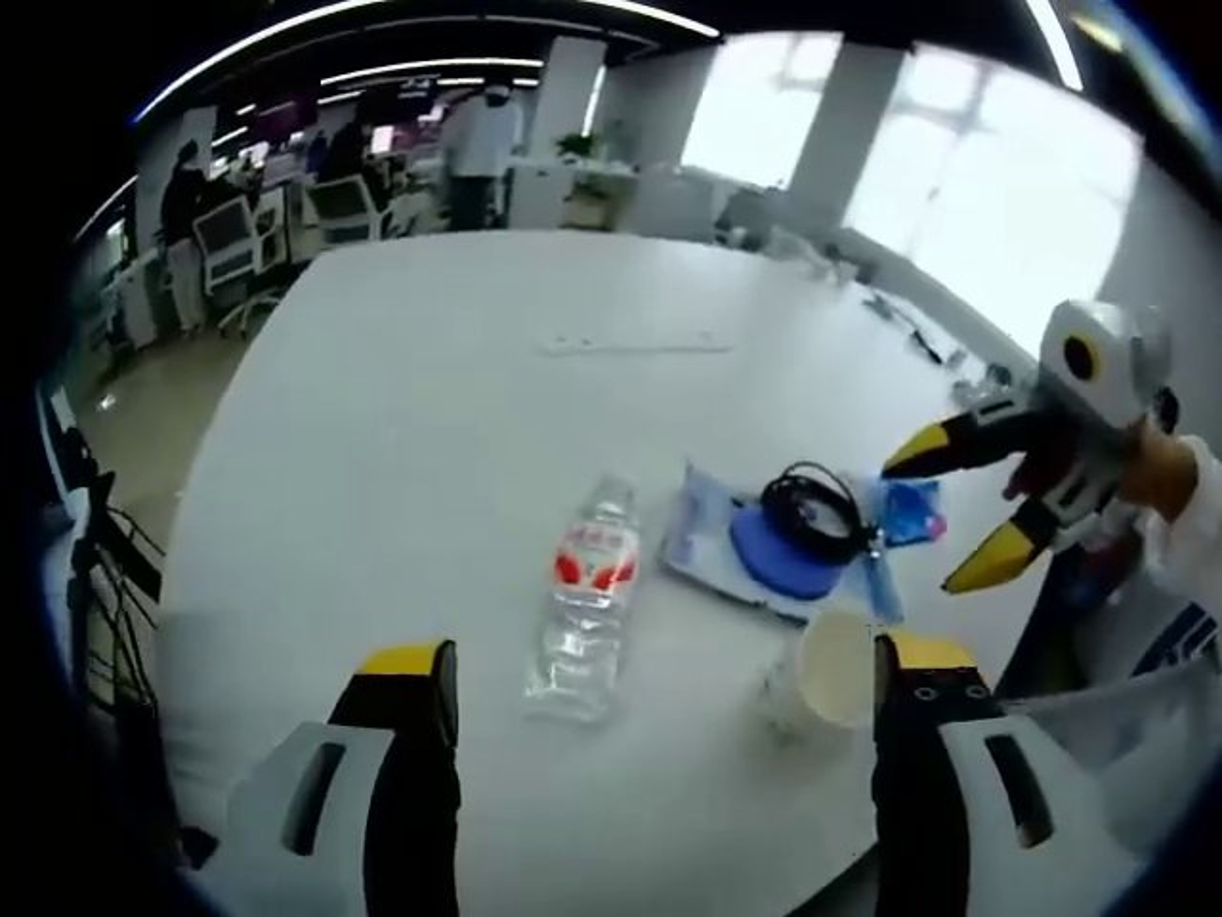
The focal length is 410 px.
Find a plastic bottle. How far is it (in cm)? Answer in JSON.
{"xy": [575, 669], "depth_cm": 18.9}
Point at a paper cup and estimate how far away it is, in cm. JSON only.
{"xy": [816, 692], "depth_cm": 19.3}
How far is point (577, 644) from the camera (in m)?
0.195
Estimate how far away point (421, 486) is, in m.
0.295
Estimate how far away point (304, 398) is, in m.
0.322
